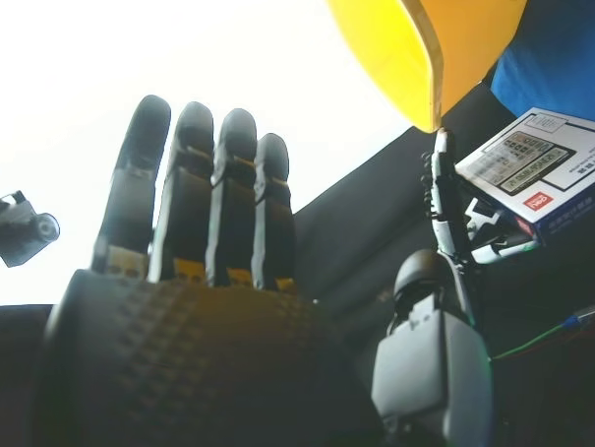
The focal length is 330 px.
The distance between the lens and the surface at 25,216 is 9 inches.
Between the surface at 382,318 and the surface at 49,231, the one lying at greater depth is the surface at 382,318.
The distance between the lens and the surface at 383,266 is 33 inches.
